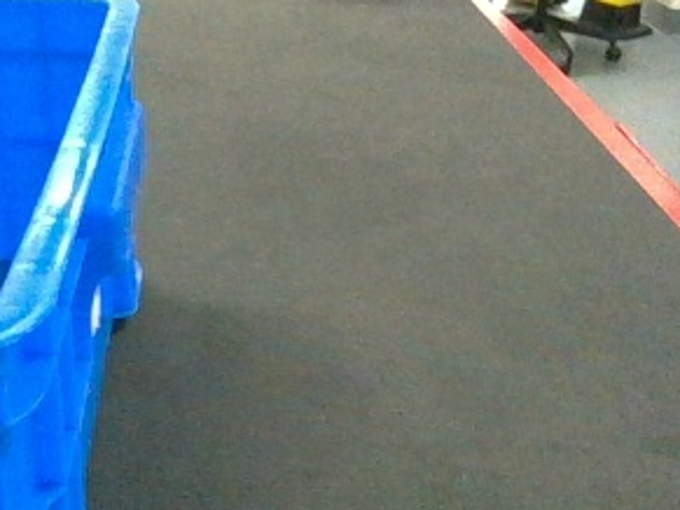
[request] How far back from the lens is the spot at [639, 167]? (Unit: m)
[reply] 0.789 metres
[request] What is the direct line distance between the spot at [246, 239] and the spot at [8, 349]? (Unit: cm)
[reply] 40.9 centimetres
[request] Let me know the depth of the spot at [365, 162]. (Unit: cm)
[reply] 76.3 centimetres
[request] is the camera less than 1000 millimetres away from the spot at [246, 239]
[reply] yes
